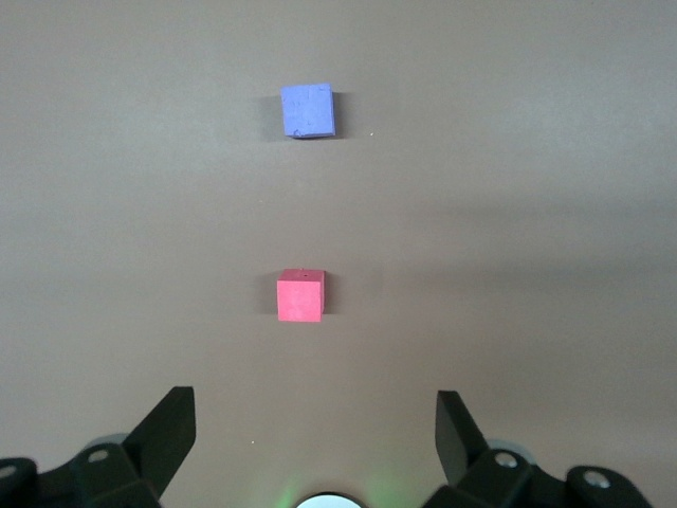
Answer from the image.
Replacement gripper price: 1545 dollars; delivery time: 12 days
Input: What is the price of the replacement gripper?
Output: 1545 dollars
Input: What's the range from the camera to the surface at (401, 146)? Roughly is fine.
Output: roughly 22 inches
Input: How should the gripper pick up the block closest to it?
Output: Centre the open fingers around the block and close them gently on two opposite sides.
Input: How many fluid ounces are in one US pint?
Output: 16 fluid ounces
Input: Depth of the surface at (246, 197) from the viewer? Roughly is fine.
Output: roughly 23 inches
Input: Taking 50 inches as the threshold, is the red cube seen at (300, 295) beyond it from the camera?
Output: no
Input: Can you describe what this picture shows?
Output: A blue cube and a pink cube sit on a plain greyish surface, with a black two-fingered gripper at the bottom edge of the view.
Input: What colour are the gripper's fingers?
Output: Black
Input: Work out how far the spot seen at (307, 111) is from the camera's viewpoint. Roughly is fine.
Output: roughly 20 inches
